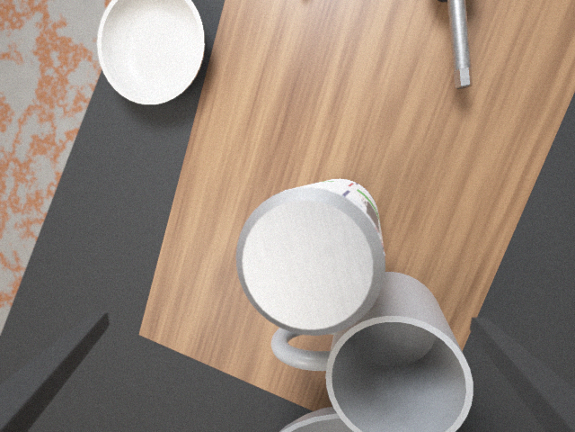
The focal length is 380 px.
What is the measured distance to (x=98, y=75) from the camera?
1045mm

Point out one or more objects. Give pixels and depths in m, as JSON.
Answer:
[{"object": "can", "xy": [313, 257], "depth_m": 0.129}, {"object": "mug", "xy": [393, 364], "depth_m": 0.259}, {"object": "bowl", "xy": [151, 48], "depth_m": 0.270}]

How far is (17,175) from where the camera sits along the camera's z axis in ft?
3.74

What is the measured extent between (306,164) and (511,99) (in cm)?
13.0

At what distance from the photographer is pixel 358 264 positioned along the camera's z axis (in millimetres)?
126

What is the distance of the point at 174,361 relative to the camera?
0.988ft

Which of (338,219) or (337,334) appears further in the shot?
(337,334)

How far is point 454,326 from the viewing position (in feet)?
0.82

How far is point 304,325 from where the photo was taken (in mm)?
132

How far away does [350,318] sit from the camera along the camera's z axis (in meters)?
0.13

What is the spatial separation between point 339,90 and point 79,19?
1.09m

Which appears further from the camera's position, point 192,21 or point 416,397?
point 192,21

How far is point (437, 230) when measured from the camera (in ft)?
0.81

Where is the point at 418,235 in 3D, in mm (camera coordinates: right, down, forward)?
(86, 13, 250)

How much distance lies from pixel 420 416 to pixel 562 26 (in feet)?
0.76

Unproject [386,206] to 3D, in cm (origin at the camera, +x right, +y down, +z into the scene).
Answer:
(6.6, -0.6, 25.2)

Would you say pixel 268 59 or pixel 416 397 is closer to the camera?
pixel 416 397

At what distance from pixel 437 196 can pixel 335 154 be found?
7.1cm
